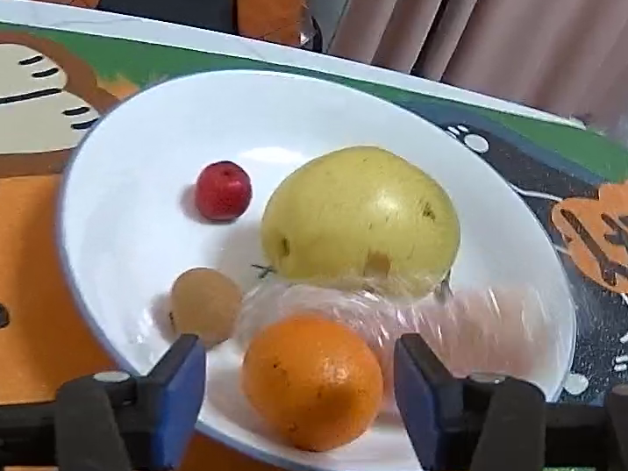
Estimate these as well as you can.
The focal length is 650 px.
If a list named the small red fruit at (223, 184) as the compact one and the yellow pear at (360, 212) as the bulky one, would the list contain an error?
No.
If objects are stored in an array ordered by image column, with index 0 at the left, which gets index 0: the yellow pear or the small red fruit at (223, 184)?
The small red fruit.
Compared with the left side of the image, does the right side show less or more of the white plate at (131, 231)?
Less.
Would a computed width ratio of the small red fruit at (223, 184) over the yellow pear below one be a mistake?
No.
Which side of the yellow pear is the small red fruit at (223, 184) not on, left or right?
Right.
